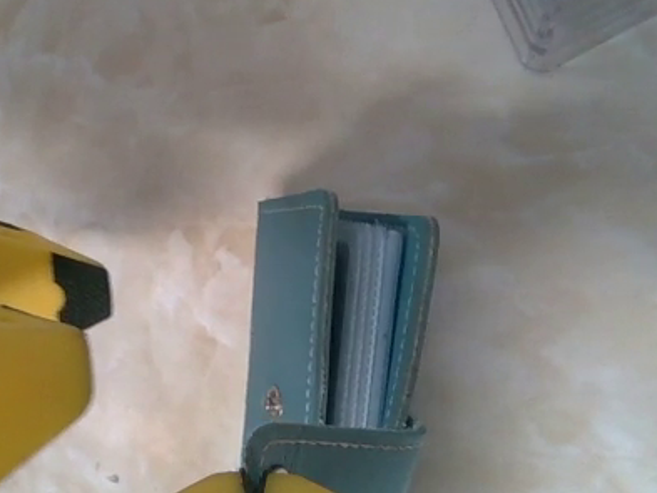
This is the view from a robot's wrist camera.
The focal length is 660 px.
- Okay, pixel (291, 281) versus pixel (453, 196): which one's closer to the camera?
= pixel (291, 281)
- How far does the camera sit from the holder at (295, 304)? [cm] Roughly is fine.
= 14
- Out of pixel (358, 281) and pixel (388, 169), which is closer in?
= pixel (358, 281)
- Can you tell how far pixel (453, 335) is from the camera? [cm] Roughly is fine.
= 18
- Depth to pixel (616, 72), please. [cm] Roughly is fine.
= 16
- So how far away from us is pixel (385, 258) in this picture? [cm] Roughly is fine.
= 13
- Tell me how far it is between pixel (388, 169) and the holder at (295, 304). [cm] Roughly is fine.
= 7
